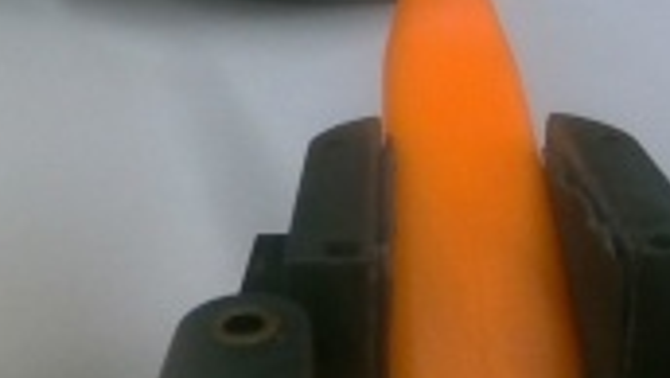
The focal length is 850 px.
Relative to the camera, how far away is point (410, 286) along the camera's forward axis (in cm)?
9.0

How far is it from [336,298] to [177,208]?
157mm

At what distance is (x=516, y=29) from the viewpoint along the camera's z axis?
305 millimetres

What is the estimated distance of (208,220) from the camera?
8.90 inches

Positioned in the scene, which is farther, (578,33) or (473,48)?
(578,33)

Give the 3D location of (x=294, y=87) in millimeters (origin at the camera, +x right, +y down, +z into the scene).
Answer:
(-13, -33, 271)

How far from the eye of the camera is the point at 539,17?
31.1cm

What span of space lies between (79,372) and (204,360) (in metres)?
0.131

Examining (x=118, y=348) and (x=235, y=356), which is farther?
(x=118, y=348)

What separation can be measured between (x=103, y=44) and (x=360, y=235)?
0.225m

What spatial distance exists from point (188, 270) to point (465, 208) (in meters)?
0.129

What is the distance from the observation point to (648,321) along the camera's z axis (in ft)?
0.247

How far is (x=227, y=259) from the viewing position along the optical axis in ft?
0.709

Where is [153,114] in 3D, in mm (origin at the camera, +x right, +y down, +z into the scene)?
(-54, -23, 258)

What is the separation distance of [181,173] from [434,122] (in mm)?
144

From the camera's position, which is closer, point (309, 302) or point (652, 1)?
point (309, 302)

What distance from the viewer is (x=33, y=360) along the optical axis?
0.191 metres

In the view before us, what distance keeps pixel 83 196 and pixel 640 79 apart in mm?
184

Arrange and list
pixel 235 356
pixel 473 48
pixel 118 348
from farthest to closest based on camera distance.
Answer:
pixel 118 348 → pixel 473 48 → pixel 235 356

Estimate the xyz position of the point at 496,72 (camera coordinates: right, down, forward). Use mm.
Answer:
(22, -16, 113)

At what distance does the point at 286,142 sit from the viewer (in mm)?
251

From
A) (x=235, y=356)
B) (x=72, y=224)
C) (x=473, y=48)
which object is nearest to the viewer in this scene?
(x=235, y=356)

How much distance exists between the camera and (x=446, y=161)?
0.101 metres
